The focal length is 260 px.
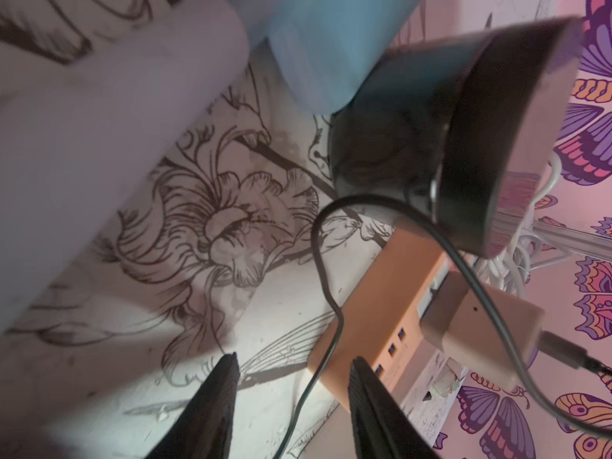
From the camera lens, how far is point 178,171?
2.84 inches

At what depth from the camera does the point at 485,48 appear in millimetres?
68

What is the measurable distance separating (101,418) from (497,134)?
13.6 cm

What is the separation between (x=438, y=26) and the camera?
0.436 ft

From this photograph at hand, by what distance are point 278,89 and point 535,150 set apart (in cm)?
8.0

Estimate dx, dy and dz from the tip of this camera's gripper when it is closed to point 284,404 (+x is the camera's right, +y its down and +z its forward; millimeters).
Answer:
(-9, 42, 48)

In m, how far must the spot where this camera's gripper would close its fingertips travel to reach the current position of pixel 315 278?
0.042

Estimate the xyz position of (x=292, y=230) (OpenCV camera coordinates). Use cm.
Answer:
(-0.6, 0.0, 10.9)

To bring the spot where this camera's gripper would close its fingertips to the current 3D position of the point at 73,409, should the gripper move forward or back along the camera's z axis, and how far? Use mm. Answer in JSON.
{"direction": "back", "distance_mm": 24}

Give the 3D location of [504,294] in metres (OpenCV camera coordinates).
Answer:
(0.106, 0.033, 0.143)

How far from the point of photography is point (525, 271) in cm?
38.8

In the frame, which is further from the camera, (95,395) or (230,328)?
(230,328)

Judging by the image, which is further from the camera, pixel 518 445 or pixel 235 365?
pixel 518 445

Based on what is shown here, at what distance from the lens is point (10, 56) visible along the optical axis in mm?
45

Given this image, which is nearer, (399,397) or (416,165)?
(416,165)

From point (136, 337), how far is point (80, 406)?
0.073ft

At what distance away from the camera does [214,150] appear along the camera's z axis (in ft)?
0.253

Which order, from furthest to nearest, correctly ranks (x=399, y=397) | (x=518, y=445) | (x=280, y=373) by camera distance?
(x=518, y=445), (x=399, y=397), (x=280, y=373)

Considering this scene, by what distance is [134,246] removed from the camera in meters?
0.070

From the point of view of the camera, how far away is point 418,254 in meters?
0.152

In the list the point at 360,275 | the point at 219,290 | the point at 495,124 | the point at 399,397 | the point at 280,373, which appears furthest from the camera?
the point at 399,397

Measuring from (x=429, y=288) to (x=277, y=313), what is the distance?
0.292ft

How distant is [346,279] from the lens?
147 millimetres

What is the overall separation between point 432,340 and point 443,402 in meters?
0.466

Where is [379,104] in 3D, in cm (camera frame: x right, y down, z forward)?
(2.4, -3.9, 8.7)

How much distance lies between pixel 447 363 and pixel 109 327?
0.340 metres

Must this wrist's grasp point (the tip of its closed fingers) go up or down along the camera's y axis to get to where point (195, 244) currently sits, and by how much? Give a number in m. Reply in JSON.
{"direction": "up", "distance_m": 0.044}
